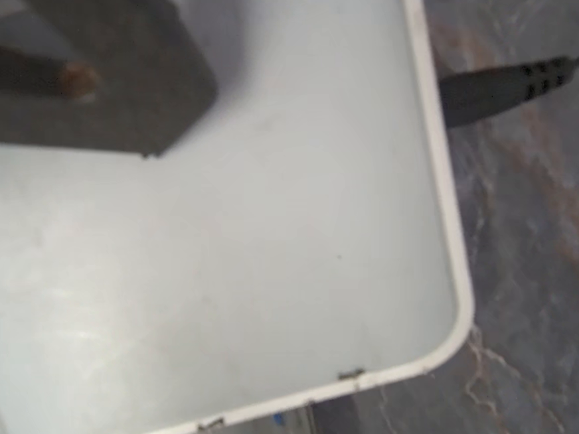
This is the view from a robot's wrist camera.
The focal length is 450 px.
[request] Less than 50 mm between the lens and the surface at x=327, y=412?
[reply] no
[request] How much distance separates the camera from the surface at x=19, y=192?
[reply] 72 mm
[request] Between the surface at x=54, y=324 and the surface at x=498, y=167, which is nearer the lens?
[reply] the surface at x=54, y=324
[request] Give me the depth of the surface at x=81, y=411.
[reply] 74 mm
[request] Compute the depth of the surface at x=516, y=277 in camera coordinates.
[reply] 96 mm
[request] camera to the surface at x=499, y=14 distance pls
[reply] 91 mm
